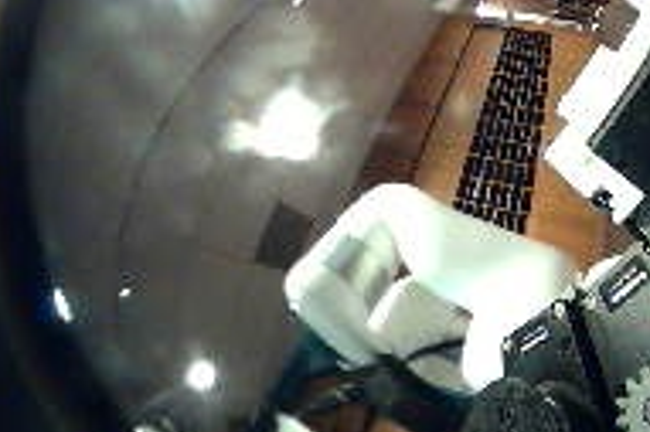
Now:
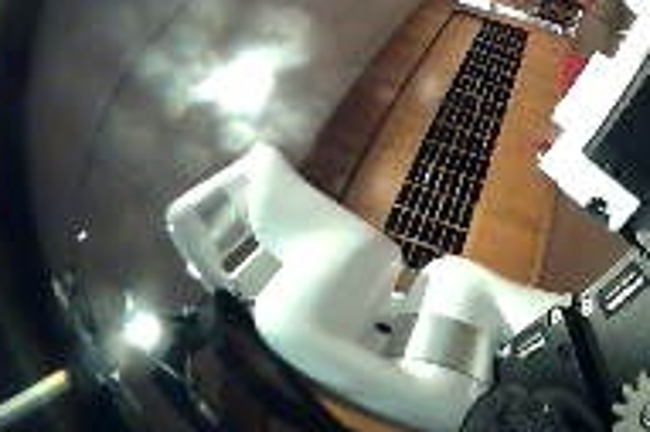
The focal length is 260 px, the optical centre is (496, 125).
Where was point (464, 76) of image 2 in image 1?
[496, 86]
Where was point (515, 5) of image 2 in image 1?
[532, 9]
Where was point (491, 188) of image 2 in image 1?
[541, 197]
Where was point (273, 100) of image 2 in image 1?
[311, 136]
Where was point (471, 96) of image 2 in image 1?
[506, 106]
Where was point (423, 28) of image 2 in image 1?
[448, 47]
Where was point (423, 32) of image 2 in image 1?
[449, 50]
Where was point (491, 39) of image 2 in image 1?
[516, 46]
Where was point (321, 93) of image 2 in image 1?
[358, 124]
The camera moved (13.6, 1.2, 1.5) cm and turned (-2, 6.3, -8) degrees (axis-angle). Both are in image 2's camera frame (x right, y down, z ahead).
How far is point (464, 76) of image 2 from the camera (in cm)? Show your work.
In image 1: (496, 86)
Lens distortion: small
Without the rotation = (496, 86) rotated by (2, -6.3, 8) degrees = (473, 75)
Disparity in x = 473 − 464 = 9 px, too small to triangulate
Estimated depth ≈ 369.2 cm
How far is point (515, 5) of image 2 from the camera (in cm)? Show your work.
In image 1: (532, 9)
Lens distortion: too large to triangulate
Estimated depth ≈ 479.8 cm
